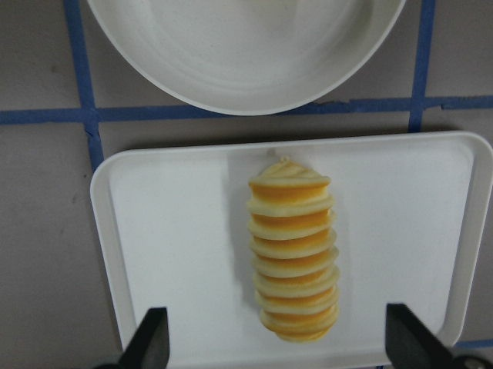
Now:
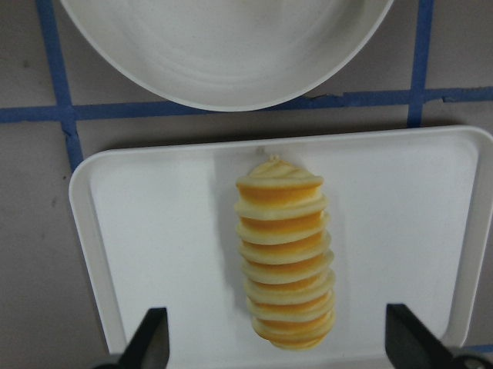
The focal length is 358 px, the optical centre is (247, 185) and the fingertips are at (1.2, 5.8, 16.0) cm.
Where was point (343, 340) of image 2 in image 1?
[345, 334]
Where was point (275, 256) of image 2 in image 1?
[284, 251]
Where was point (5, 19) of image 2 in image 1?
[35, 26]
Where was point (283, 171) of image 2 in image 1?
[294, 171]
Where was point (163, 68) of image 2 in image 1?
[183, 75]
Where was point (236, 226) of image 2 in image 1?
[247, 223]
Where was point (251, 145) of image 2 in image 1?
[263, 147]
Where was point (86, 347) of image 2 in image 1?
[98, 341]
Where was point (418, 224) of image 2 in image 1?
[417, 224]
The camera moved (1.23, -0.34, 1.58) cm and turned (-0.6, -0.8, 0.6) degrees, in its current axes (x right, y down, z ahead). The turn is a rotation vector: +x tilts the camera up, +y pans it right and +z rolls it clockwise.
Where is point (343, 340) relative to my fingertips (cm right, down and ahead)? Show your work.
Match in image 1: (345, 334)
Lens distortion: small, but the parallax is too slight for a reliable depth
Estimated depth ≈ 32.2 cm
Right of the camera = (x - centre x) × depth / focal length = (343 - 247) × 32.2 / 358 = 8.6 cm
Down from the camera = (y - centre y) × depth / focal length = (340 - 185) × 32.2 / 358 = 13.9 cm
From the fingertips = (right, down, depth) - fingertips = (8.6, 13.9, 32.2) - (1.2, 5.8, 16.0) = (7.4, 8.1, 16.2) cm
Would closing now pinch that exact spot? no
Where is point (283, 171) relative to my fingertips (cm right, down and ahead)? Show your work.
Match in image 1: (294, 171)
Lens distortion: small
Corrected for the turn = (294, 171) rotated by (0.6, 0.8, -0.6) degrees = (299, 167)
Parallax in x = 299 - 283 = 16 px
Pixels from centre = 299 - 247 = 52 px
Depth = (focal length × move right - pixels from centre × move ahead) / parallax = (358 × 1.23 - 52 × 1.58) / 16 = (440.34 - 82.16) / 16 = 358.18 / 16 = 22.4 cm
Right of the camera = (x - centre x) × depth / focal length = (283 - 247) × 22.4 / 358 = 2.3 cm
Down from the camera = (y - centre y) × depth / focal length = (171 - 185) × 22.4 / 358 = -0.9 cm
From the fingertips = (right, down, depth) - fingertips = (2.3, -0.9, 22.4) - (1.2, 5.8, 16.0) = (1.1, -6.7, 6.4) cm
Would closing now pinch that exact spot? no
